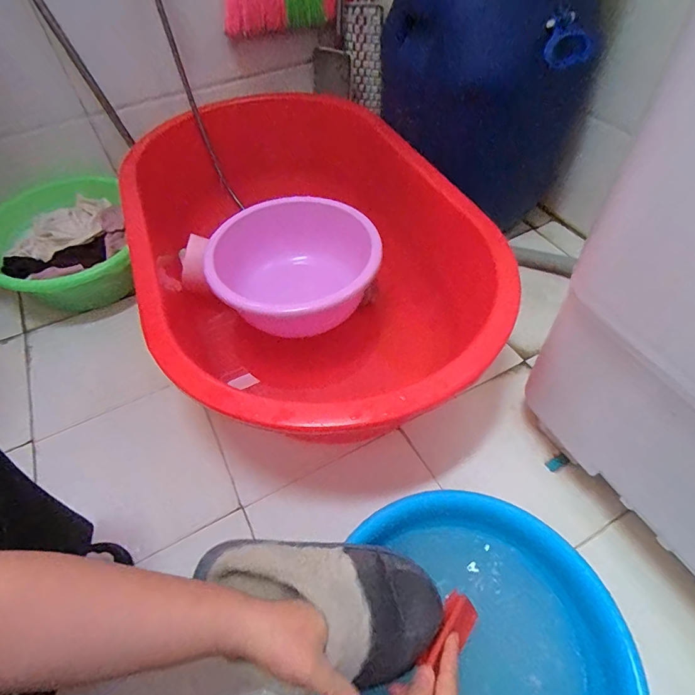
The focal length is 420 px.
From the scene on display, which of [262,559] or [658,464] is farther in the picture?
[658,464]

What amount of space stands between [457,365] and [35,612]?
0.46m

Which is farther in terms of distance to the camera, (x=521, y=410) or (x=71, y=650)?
(x=521, y=410)

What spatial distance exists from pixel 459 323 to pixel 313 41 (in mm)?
839

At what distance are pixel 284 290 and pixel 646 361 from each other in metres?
0.62

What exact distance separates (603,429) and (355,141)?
35.09 inches

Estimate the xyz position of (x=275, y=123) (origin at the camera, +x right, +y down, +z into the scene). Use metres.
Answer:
(-0.190, -0.590, 1.101)

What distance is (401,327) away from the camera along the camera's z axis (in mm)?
847

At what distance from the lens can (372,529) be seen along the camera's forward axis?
53.6 centimetres

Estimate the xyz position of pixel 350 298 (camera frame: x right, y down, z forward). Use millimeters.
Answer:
(5, -79, 680)

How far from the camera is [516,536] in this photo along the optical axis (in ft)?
1.71

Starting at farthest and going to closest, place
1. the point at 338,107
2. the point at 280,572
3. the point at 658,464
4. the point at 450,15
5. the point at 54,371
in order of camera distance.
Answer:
1. the point at 338,107
2. the point at 54,371
3. the point at 450,15
4. the point at 658,464
5. the point at 280,572

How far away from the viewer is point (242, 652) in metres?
0.36

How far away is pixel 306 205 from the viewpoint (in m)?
0.80

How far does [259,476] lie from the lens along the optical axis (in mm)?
700

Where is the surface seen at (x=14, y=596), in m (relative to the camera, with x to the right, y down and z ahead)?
(-0.236, 0.176, 0.296)

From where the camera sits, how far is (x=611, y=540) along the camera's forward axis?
2.001ft

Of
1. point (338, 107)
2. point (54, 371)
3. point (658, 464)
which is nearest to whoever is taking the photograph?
point (658, 464)

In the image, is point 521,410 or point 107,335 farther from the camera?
point 107,335

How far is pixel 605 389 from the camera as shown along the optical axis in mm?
654

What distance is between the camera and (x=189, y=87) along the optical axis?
930mm

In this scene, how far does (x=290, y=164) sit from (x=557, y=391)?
0.94 meters

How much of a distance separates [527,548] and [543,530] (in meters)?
0.03
